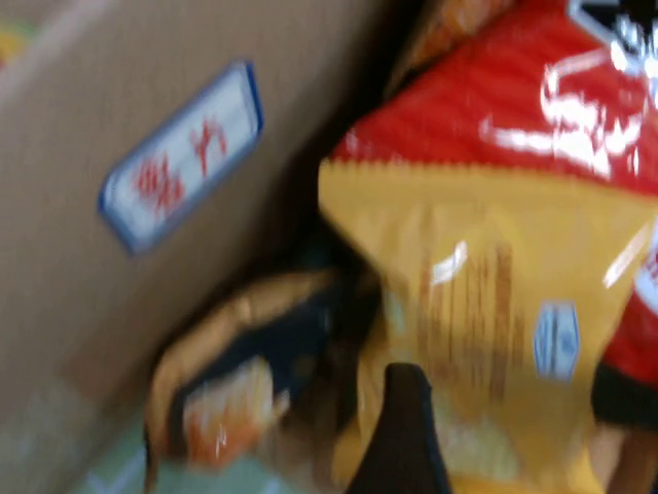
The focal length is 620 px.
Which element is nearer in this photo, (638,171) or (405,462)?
(405,462)

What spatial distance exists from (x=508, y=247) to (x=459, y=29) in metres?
0.05

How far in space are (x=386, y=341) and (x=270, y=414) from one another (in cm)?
3.0

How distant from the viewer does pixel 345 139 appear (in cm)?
13.1

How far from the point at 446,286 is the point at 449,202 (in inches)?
0.68

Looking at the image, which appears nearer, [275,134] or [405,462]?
[405,462]

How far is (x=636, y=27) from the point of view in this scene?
130 mm

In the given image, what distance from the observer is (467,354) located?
0.13 meters

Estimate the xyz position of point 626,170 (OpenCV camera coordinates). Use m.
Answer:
(0.061, -0.017, 0.127)

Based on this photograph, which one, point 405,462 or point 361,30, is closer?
point 405,462

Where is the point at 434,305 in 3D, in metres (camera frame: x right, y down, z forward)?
(0.022, 0.010, 0.127)

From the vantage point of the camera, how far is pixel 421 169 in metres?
0.13

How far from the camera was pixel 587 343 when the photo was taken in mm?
125

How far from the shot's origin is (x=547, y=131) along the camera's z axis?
0.13 meters

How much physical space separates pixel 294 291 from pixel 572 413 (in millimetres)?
65

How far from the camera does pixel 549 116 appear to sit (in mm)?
127

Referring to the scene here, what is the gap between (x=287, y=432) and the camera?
175 mm

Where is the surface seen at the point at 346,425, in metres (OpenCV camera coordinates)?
(0.006, 0.044, 0.160)

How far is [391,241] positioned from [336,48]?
1.69 inches

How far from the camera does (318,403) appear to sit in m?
0.17

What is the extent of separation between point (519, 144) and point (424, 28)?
1.38 inches
